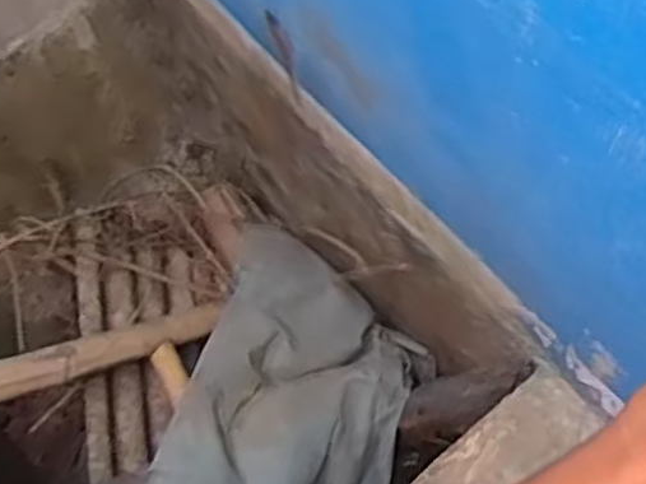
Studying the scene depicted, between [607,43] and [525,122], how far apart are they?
151mm

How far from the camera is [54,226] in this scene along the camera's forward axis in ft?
4.571

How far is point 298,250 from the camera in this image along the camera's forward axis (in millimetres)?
1419

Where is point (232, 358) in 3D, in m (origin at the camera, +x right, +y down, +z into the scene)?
(-0.106, 0.145, 1.167)

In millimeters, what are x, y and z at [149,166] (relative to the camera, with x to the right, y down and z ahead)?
(-268, -122, 1520)

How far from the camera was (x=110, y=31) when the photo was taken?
1277 millimetres

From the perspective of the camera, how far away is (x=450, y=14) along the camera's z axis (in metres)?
0.570

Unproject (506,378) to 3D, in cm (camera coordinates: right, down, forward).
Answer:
(19.7, 14.6, 95.5)

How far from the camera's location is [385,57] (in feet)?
2.373

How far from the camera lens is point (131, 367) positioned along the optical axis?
56.90 inches

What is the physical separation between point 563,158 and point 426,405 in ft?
2.212

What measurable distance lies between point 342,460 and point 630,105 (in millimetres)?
835

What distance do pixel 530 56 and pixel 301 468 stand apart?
72.5 cm

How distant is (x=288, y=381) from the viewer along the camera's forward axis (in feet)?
4.051

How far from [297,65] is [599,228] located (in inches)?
18.59

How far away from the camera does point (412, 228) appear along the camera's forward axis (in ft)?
3.247

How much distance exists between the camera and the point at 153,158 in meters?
1.520

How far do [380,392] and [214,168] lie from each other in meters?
0.576
